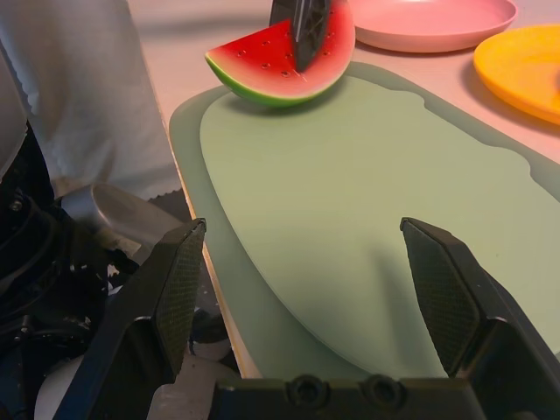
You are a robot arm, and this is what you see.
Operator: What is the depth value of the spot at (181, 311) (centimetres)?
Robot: Looks like 9.8 cm.
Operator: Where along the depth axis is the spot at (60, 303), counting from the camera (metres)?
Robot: Around 0.335 m.
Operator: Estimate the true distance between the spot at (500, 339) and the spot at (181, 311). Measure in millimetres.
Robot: Close to 80 mm.
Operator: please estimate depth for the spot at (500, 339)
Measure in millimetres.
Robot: 76 mm.
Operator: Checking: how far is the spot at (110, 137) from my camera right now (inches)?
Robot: 43.2 in, roughly.
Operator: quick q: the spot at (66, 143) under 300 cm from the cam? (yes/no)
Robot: Yes
